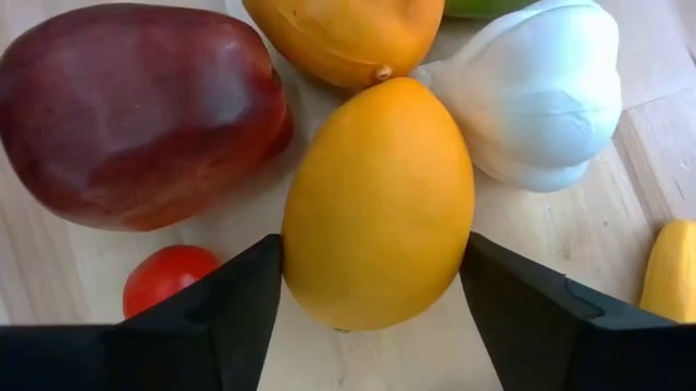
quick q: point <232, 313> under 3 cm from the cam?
no
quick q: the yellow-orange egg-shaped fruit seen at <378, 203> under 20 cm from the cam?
yes
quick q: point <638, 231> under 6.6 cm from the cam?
no
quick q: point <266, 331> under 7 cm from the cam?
no
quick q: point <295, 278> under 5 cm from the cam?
no
